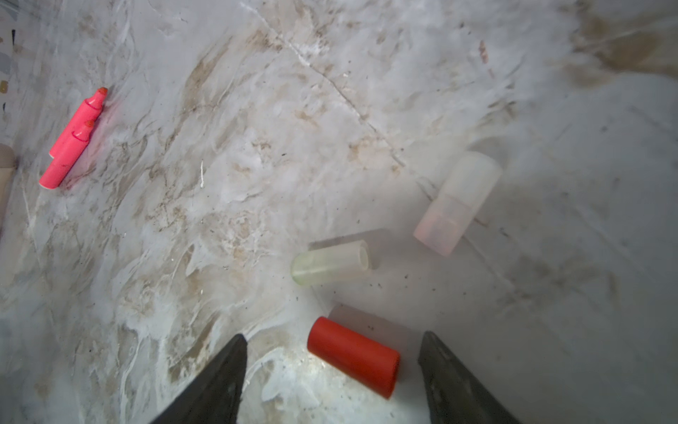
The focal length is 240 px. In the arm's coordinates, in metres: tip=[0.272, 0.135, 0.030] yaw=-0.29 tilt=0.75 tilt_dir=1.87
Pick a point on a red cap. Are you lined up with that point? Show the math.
Red cap: at (354, 357)
Where the gripper would land if lowered vertically: (342, 341)
Gap right in the image ≈ 0.006 m
Gap up in the image ≈ -0.005 m
Image right, in the arm's axes = (cos(yaw), sin(yaw)) = (cos(-0.29), sin(-0.29)) = (0.958, -0.286)
Image up, in the arm's axes = (-sin(yaw), cos(yaw)) = (0.286, 0.958)
Move = gap right × image right + gap up × image up = 0.006 × (0.958, -0.286) + (-0.005) × (0.286, 0.958) = (0.004, -0.007) m
Target = tip + move = (0.272, 0.135) + (0.004, -0.007) = (0.276, 0.128) m
Length of the move = √(0.004² + (-0.007)²) = 0.008 m
Lined up (within 0.02 m)? 0.008 < 0.02, so yes
